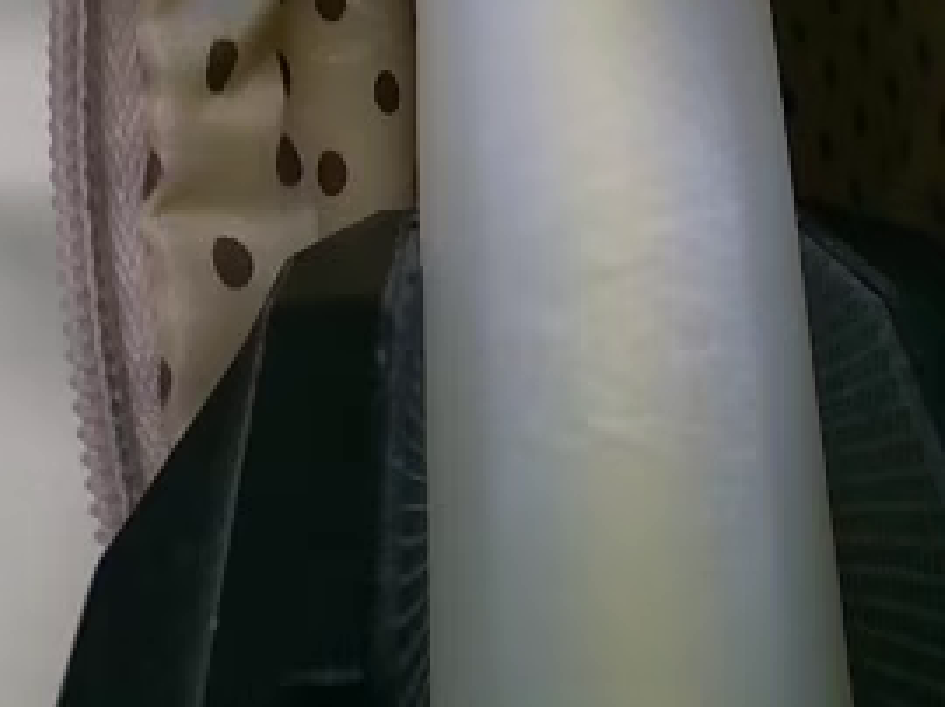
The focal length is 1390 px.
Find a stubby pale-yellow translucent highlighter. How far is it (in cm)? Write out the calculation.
Location: (596, 215)
Opposite edges: (422, 233), (797, 226)
Apparent size = sqrt((797 - 422)**2 + (233 - 226)**2) = 375 px
Physical size ~ 2.3 cm
Distance = focal length * physical size / apparent size = 1390 * 2.3 / 375 = 8.5 cm
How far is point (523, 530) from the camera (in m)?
0.077
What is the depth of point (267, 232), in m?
0.104
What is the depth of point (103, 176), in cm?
10.1
